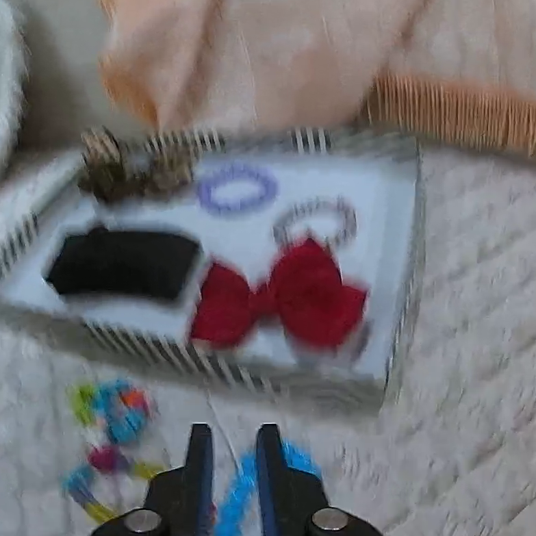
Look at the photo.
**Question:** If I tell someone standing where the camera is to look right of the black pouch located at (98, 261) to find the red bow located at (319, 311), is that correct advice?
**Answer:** yes

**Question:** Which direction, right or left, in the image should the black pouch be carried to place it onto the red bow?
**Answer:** right

